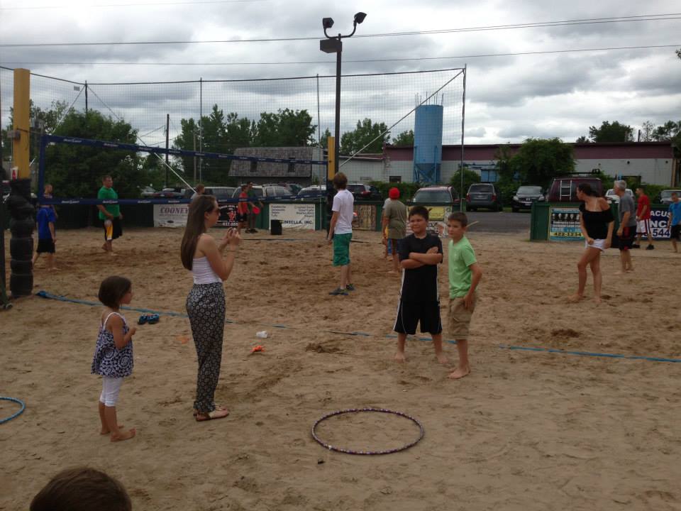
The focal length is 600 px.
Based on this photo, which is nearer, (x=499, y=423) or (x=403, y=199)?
(x=499, y=423)

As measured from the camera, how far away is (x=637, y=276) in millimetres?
10648

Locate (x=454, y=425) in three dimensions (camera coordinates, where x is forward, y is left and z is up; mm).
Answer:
(4254, -809, -1207)

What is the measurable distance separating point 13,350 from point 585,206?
24.3ft

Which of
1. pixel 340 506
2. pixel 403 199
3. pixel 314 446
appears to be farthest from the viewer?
pixel 403 199

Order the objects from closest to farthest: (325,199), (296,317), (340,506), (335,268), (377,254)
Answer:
(340,506)
(296,317)
(335,268)
(377,254)
(325,199)

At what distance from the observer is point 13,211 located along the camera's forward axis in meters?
8.44

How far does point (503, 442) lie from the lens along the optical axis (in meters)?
3.95

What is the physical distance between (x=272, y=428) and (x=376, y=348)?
221cm

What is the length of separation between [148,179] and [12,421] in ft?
57.9

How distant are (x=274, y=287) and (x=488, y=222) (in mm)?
16620

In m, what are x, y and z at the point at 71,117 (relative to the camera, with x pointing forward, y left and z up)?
(19.58, 8.80, 4.51)

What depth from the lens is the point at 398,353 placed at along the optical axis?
5.79m

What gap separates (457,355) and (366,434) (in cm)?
219

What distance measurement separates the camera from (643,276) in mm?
10641

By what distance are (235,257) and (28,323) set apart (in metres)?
5.87

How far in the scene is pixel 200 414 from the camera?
4.37 meters

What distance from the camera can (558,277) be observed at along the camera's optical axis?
10.4m

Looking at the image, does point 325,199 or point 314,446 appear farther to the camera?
point 325,199

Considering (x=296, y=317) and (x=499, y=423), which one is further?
(x=296, y=317)

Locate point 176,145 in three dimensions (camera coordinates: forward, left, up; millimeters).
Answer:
(40969, 11236, 7499)

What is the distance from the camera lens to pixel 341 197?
8672mm

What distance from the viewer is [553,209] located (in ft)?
56.9
